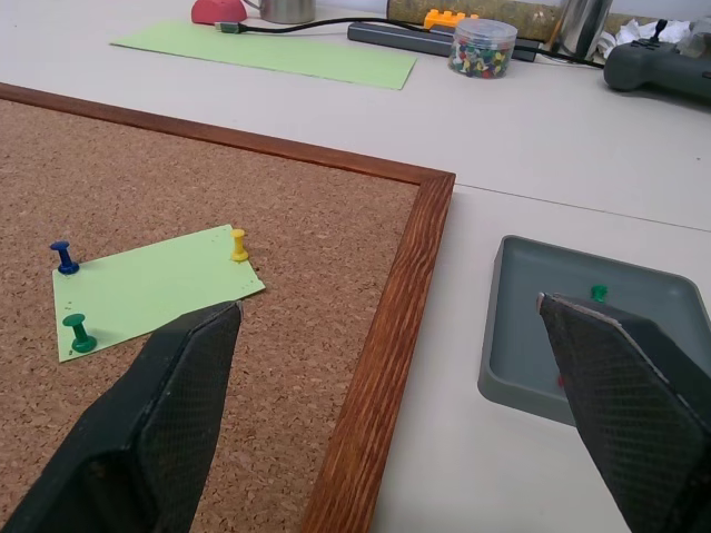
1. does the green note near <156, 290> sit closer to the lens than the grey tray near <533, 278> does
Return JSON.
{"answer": true}
